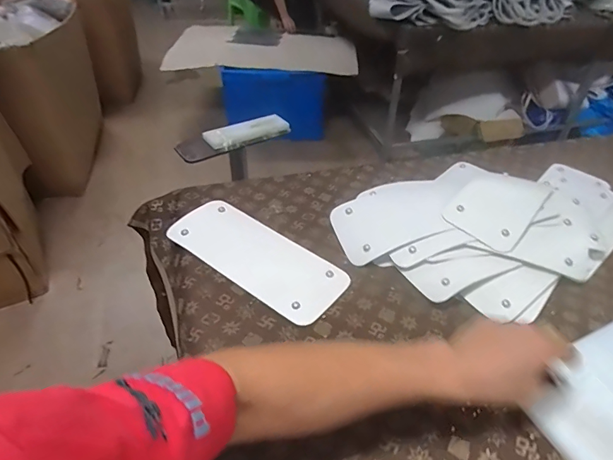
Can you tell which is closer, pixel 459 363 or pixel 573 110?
pixel 459 363

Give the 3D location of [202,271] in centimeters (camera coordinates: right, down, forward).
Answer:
(-15.1, 6.1, 62.9)

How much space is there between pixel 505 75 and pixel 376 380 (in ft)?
6.988

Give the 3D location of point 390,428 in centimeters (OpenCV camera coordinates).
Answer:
(9.3, 21.9, 45.9)

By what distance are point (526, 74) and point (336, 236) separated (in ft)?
6.371

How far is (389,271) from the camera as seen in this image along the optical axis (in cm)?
64.1

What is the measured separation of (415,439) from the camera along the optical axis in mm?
451

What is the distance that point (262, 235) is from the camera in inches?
27.11

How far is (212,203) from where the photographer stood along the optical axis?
748mm

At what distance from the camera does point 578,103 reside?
84.48 inches

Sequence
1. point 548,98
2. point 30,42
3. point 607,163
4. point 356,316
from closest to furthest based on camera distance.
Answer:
point 356,316
point 607,163
point 30,42
point 548,98

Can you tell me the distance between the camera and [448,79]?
2033mm

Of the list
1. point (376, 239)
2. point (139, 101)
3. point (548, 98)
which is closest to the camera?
point (376, 239)

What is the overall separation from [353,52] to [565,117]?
1.246 metres

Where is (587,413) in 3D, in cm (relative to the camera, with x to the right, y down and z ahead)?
(32.1, 21.0, 45.9)

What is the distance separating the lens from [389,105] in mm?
2028

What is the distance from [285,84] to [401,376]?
2006 mm

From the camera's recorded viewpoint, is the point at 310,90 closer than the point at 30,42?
No

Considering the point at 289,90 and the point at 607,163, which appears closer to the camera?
the point at 607,163

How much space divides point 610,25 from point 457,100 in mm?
761

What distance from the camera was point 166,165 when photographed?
220.1 cm

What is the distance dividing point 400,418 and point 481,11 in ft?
5.762

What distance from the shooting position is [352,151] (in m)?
2.174
